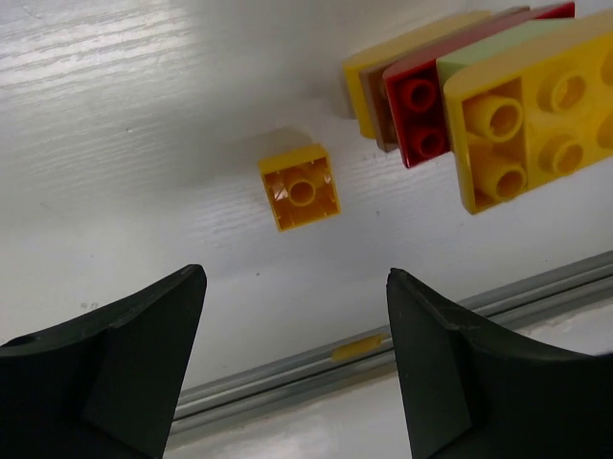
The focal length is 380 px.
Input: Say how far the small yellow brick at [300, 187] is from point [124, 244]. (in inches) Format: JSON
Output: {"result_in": 3.7}
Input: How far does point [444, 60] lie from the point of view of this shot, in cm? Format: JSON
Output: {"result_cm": 10.6}
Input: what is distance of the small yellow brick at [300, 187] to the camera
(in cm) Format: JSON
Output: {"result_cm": 17.7}
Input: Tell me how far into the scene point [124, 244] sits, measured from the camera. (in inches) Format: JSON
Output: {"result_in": 7.5}
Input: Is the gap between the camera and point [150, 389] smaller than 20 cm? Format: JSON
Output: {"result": true}
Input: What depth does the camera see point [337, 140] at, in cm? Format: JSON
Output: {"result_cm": 18.8}
